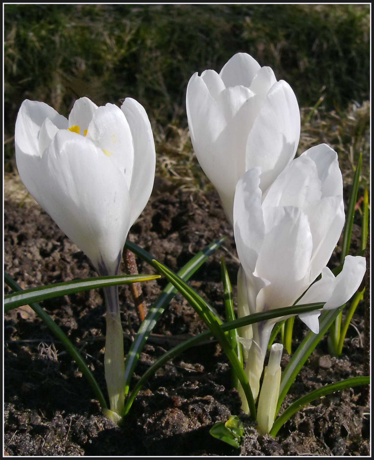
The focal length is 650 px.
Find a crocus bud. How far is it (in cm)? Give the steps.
Position in the image: (241, 124)
Endpoints: (231, 222), (240, 53)
Size in the image = sqrt((240 - 231)^2 + (222 - 53)^2) = 169 px
True size ≈ 5.8 cm
Depth = focal length * true size / size in the image = 650 * 5.8 / 169 = 22.3 cm
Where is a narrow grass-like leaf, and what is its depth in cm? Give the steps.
Position in the image: (209, 333)
Endpoints: (126, 400), (323, 302)
Size in the image = sqrt((323 - 126)^2 + (400 - 302)^2) = 220 px
True size ≈ 7.6 cm
Depth = focal length * true size / size in the image = 650 * 7.6 / 220 = 22.5 cm
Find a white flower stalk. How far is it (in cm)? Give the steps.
Position in the image: (90, 189)
Endpoints: (76, 102), (120, 412)
Size in the image = sqrt((120 - 76)^2 + (412 - 102)^2) = 313 px
True size ≈ 10.2 cm
Depth = focal length * true size / size in the image = 650 * 10.2 / 313 = 21.2 cm
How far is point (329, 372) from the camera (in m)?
0.262
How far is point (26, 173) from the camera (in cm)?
21.1
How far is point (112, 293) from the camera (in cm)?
22.5
